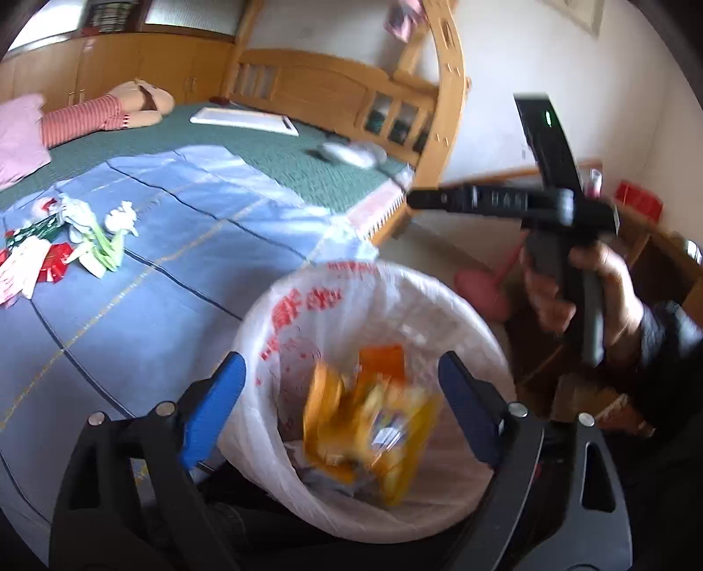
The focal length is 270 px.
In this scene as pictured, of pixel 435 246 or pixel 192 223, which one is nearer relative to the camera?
pixel 192 223

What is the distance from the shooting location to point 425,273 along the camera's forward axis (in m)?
1.260

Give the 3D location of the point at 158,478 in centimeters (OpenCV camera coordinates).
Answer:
(-4.5, 4.8, 4.1)

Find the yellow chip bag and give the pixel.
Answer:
(364, 434)

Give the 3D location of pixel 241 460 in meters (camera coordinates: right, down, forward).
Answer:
(-0.072, 0.129, 0.157)

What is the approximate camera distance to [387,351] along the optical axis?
35.0 cm

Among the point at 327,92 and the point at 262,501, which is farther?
the point at 327,92

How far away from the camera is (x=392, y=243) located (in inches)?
53.76

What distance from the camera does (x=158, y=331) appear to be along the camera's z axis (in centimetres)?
23.3

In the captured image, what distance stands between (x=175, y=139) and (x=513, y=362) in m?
1.561

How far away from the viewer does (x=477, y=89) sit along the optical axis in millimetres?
976

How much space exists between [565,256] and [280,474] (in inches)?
10.15

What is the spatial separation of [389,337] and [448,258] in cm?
124.6

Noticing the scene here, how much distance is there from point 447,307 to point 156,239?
1.336ft

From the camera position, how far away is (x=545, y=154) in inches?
5.37

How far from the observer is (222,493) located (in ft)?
0.516

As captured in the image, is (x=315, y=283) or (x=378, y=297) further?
(x=378, y=297)

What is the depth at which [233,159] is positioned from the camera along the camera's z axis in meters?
0.618
